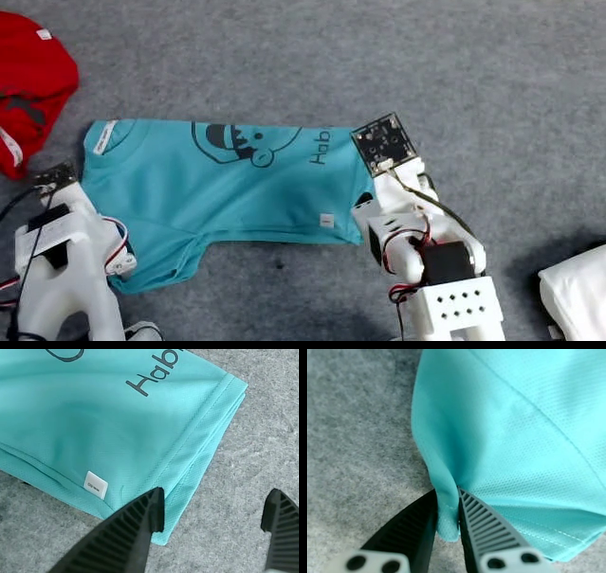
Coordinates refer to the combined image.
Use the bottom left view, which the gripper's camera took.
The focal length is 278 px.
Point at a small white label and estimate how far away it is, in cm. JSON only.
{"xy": [96, 485], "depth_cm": 18.6}
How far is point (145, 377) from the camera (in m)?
0.21
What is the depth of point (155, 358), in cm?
21.6
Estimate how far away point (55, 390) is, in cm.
19.5
